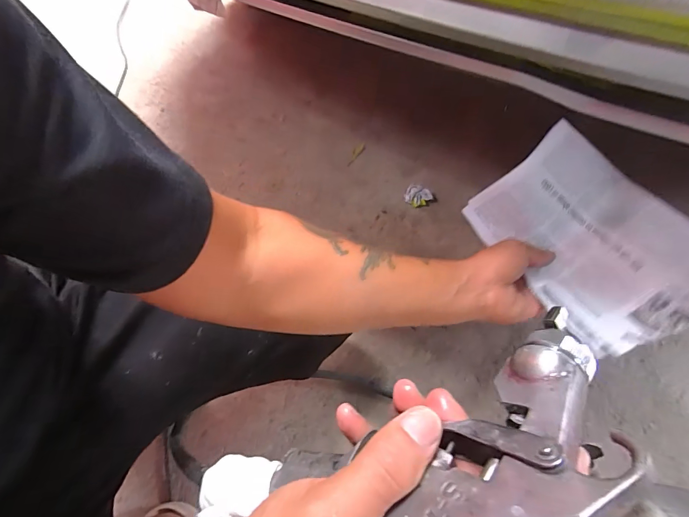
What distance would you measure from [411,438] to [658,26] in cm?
30.5

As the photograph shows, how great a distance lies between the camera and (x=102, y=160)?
0.571 feet

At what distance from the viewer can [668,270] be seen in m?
0.33

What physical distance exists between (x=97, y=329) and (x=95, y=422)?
0.09 meters

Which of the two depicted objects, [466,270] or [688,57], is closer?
[688,57]

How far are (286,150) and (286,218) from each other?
78.5 centimetres

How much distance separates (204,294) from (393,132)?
2.645 feet

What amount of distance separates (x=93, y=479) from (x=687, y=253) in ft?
1.77

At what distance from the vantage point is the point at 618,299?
0.35 m

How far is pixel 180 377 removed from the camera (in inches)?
14.58

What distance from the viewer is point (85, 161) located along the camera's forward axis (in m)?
0.17

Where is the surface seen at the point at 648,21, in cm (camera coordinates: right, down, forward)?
(20.1, -15.6, 25.0)

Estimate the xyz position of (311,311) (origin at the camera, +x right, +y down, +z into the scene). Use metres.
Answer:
(-0.026, 0.041, 0.292)

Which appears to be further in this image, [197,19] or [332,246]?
[197,19]

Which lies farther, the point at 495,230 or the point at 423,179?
the point at 423,179

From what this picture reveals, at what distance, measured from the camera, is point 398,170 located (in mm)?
907

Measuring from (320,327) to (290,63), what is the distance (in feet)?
2.78

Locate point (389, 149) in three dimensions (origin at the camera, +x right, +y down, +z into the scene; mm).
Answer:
(112, -274, 950)

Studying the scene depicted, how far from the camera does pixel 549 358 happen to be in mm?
165

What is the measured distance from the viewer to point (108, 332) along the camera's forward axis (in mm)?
367

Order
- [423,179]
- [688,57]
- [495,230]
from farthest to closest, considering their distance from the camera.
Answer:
[423,179] → [495,230] → [688,57]

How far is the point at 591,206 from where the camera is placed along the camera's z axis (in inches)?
15.35

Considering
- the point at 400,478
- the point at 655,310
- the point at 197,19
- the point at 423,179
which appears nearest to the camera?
the point at 400,478
